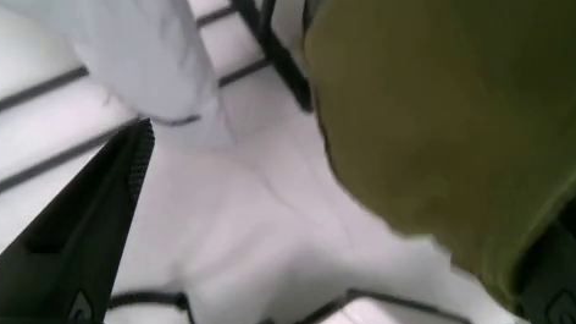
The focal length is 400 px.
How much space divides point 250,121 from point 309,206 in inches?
7.79

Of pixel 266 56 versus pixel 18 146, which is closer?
pixel 18 146

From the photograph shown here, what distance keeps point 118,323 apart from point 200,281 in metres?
0.143

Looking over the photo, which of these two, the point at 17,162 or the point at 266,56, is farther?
the point at 266,56

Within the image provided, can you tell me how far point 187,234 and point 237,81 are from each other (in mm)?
312

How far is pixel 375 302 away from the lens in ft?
1.555

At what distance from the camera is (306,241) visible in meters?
0.733

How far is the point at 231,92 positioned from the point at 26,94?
1.240 feet

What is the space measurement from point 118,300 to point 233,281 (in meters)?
0.189

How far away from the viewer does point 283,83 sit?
31.85 inches

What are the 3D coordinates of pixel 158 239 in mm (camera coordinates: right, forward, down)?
(-226, 688, 133)

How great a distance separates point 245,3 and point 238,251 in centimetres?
50.1

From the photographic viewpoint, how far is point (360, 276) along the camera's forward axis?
28.79 inches

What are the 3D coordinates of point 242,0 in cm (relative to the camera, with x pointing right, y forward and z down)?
(-9.6, 81.6, -33.9)

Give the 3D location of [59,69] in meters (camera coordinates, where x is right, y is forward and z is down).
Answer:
(-0.439, 0.734, -0.178)

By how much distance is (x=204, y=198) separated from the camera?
722 mm

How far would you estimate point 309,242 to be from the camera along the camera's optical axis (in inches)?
28.86

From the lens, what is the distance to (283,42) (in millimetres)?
816

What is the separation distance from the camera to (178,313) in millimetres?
664

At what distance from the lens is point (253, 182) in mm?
746
